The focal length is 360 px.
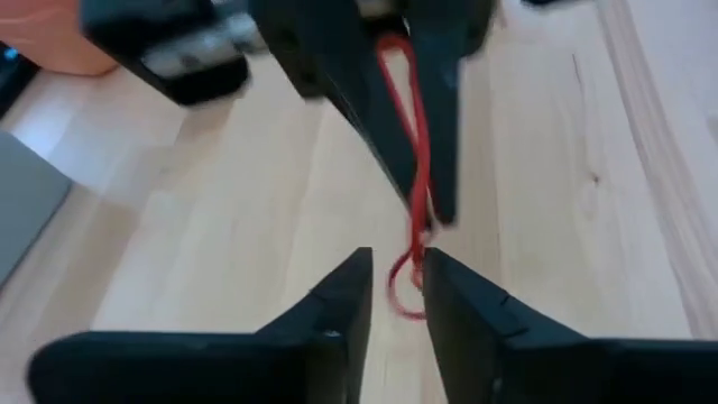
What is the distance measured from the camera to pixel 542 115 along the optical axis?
271 millimetres

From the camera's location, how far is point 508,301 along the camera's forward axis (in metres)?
0.074

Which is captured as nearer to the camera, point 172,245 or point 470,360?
point 470,360

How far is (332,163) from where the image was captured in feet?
0.932

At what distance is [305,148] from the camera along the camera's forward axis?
11.66 inches

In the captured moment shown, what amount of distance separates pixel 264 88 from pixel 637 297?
327mm

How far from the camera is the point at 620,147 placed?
24.6 centimetres

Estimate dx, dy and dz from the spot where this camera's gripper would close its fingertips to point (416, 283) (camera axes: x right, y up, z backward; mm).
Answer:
(23, -28, -114)

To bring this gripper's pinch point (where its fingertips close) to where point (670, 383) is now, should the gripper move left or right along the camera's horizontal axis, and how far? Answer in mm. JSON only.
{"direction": "right", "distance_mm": 20}

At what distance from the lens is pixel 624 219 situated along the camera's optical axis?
0.222 meters

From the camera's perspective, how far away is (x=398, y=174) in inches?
4.00

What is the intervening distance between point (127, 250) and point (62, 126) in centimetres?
19.9

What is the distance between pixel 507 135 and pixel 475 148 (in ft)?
0.087

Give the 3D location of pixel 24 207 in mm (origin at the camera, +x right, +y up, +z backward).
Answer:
(-274, -1, -292)

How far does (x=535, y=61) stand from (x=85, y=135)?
16.78 inches

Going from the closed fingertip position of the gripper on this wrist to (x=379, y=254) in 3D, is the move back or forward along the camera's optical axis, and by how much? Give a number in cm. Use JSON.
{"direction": "forward", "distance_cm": 13.0}

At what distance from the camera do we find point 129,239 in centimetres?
28.5

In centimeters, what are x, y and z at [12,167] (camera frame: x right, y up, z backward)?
(-27.2, 3.0, -28.0)

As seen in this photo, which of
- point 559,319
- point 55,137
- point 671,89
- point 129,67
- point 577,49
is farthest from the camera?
point 55,137

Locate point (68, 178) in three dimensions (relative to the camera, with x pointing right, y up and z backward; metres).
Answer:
(-0.268, 0.025, -0.328)

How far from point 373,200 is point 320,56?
164 millimetres

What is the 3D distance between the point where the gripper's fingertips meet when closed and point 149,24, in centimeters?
11.5

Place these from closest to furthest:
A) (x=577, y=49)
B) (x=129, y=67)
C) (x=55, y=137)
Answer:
1. (x=129, y=67)
2. (x=577, y=49)
3. (x=55, y=137)

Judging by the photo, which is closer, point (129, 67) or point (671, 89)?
point (129, 67)

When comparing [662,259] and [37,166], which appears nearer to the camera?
[662,259]

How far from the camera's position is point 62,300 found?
0.881 feet

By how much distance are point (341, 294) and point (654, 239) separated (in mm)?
223
